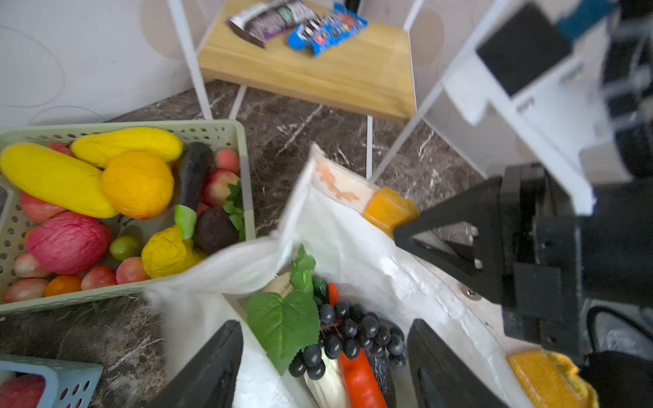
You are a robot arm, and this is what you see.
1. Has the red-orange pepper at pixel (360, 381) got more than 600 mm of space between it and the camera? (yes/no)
No.
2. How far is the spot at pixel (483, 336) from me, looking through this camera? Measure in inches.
7.3 in.
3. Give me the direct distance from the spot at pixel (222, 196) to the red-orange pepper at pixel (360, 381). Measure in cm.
28.1 cm.
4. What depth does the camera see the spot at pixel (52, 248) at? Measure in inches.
10.0 in.
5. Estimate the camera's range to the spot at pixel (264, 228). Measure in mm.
374 mm.
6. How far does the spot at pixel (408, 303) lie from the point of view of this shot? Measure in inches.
8.7 in.
